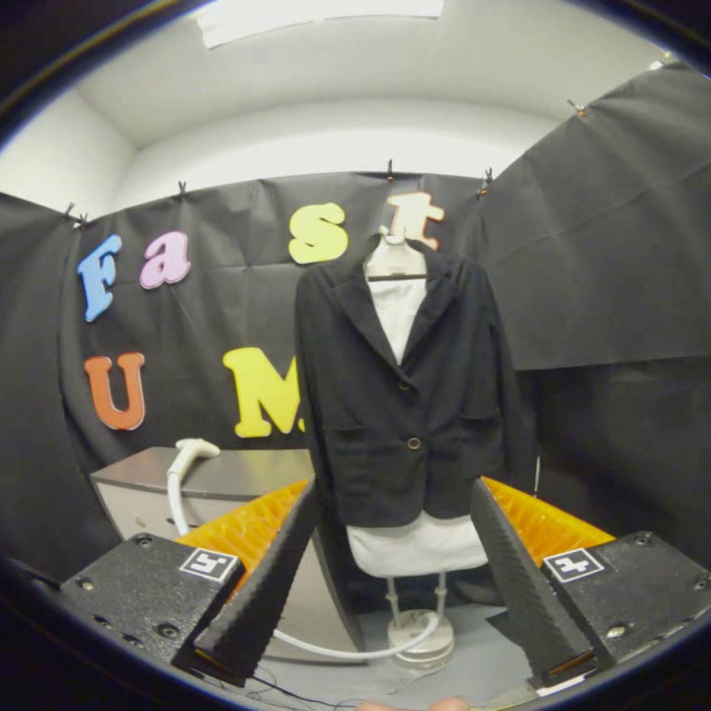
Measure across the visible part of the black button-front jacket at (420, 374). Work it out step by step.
Physical size ≈ 42.3 cm
Edge pixels: (301, 404), (507, 353)
Apparent size = √((507 - 301)² + (404 - 353)²) = 212 px
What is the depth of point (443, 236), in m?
0.996
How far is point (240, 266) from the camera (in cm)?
84.7
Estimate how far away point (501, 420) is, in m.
0.583
